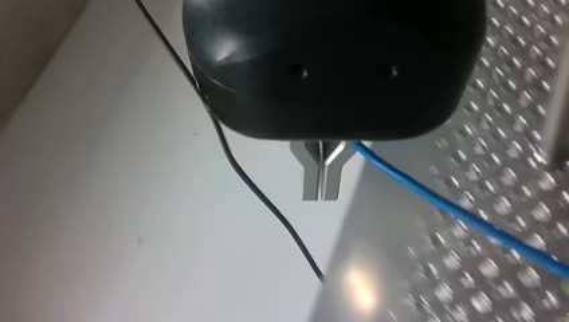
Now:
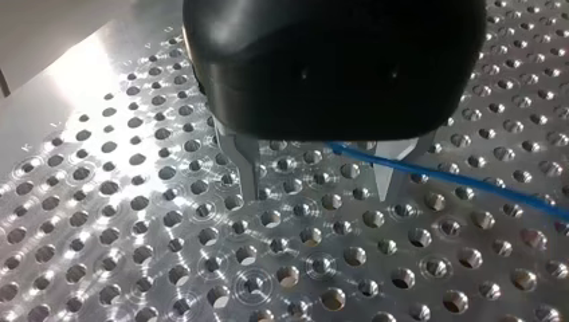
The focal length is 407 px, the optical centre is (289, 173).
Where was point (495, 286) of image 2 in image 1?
out of view
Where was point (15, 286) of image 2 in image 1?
out of view
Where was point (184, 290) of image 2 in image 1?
out of view
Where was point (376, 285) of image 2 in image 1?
out of view
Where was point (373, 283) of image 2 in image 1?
out of view
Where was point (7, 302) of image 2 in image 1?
out of view
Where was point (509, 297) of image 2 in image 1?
out of view
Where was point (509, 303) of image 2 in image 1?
out of view
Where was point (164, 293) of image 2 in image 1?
out of view
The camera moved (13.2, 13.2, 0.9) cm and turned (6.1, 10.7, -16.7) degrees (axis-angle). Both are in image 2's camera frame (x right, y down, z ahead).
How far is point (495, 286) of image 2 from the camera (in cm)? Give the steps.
Match in image 1: out of view, so can't triangulate
Depth ≈ 15.6 cm
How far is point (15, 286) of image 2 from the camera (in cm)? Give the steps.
Match in image 1: out of view, so can't triangulate
Depth ≈ 17.3 cm
